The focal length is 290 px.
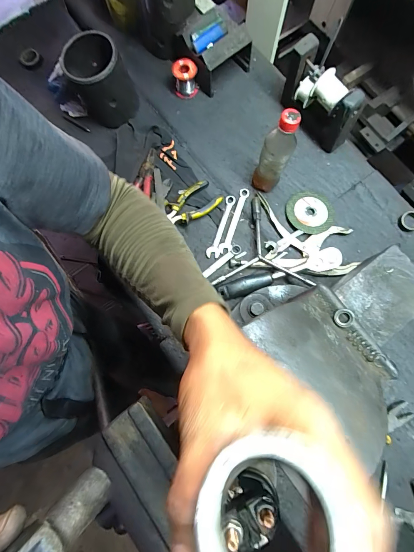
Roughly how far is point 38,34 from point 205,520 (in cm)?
100.1

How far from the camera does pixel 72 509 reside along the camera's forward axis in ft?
0.597

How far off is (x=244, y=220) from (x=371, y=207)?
274mm

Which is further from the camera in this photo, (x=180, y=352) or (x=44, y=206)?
(x=180, y=352)

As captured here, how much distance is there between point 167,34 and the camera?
627 mm

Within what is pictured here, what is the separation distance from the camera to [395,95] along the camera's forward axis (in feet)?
2.487

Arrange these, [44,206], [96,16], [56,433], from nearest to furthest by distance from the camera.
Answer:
[44,206] → [56,433] → [96,16]

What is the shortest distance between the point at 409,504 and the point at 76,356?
632 mm

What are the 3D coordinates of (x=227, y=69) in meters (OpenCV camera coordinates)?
(0.048, -0.485, 0.682)

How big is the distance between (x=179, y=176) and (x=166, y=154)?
0.059 metres

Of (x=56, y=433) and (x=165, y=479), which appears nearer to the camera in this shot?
(x=165, y=479)

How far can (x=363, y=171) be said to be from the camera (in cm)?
62.2

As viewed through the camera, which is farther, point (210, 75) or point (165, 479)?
point (210, 75)

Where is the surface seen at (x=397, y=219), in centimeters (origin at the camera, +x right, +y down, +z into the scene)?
(39.9, -11.8, 60.6)

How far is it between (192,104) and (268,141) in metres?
0.281

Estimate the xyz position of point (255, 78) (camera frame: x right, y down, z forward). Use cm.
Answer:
(11.3, -46.2, 67.8)

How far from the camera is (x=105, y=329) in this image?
2.751 ft

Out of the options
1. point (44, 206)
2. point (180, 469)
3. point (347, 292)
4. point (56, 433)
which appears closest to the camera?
point (180, 469)

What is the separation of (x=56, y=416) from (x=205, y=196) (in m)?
0.492

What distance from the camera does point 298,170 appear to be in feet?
2.087

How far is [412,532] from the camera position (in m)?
0.492

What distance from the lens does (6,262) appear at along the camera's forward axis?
25.3 cm

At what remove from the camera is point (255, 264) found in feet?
1.898
